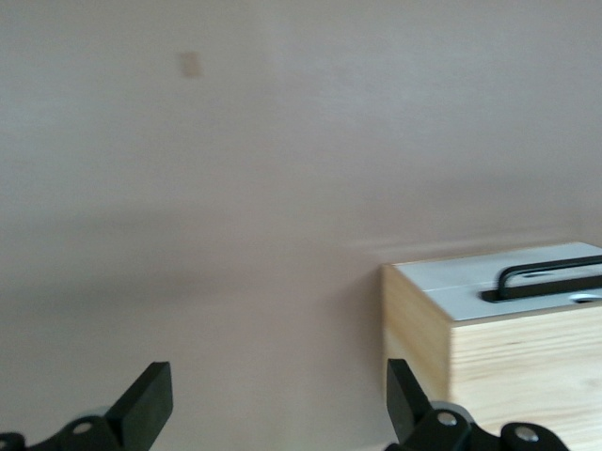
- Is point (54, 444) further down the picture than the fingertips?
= yes
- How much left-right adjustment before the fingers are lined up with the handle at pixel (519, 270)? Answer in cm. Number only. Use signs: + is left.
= -25.7
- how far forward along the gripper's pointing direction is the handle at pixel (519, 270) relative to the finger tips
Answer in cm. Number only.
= 25.2
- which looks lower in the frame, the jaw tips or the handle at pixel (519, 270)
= the jaw tips
